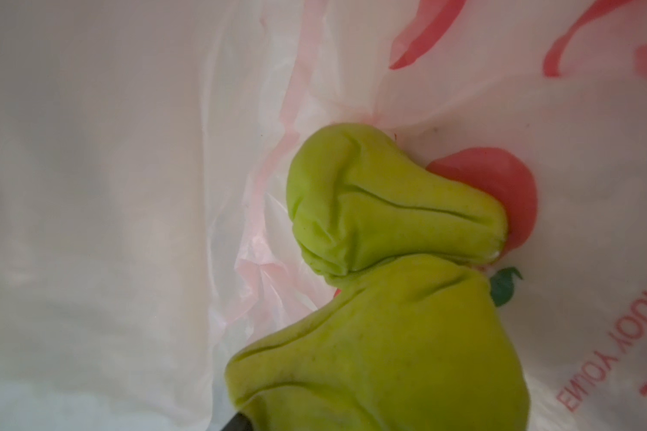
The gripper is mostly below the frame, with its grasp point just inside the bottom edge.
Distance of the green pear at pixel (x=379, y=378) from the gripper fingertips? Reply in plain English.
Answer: The distance from the fingertips to the green pear at pixel (x=379, y=378) is 3 cm.
